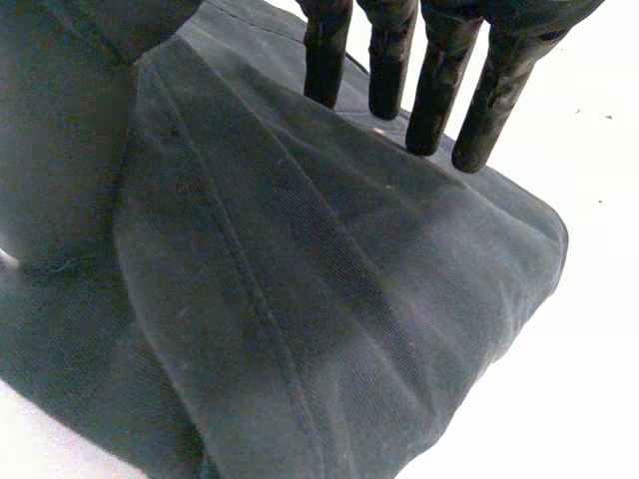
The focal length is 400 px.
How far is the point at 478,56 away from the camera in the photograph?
0.628m

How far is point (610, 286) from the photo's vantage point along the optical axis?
56.6 cm

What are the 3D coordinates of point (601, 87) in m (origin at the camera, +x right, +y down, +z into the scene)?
(0.400, -0.209, 0.546)

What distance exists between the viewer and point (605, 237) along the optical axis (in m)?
0.563

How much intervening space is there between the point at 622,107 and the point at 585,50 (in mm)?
96

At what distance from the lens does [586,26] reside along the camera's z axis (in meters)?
0.548

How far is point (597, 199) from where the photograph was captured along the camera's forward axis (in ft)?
1.848

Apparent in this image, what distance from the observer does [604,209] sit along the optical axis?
0.560m

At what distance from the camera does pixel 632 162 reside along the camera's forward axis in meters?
0.536

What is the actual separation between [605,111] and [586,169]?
0.081 meters

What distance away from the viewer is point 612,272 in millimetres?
563

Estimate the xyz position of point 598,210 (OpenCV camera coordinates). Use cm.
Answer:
(40.9, -3.8, 56.4)

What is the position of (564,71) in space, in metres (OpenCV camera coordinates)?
(0.363, -0.241, 0.569)

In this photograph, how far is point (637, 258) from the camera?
545 mm
